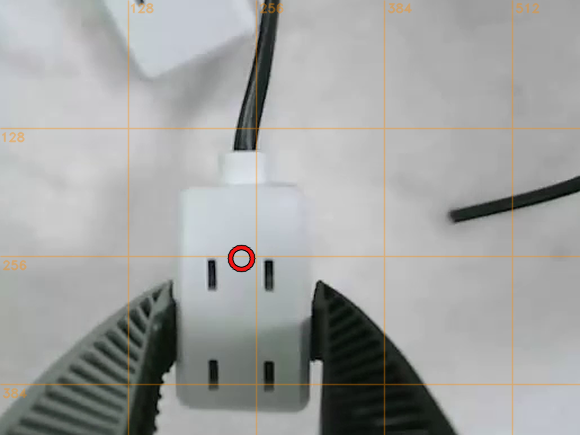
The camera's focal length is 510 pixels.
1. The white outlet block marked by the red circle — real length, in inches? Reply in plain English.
1.9 in end to end.
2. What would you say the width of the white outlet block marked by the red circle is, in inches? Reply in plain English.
About 1.1 in across.
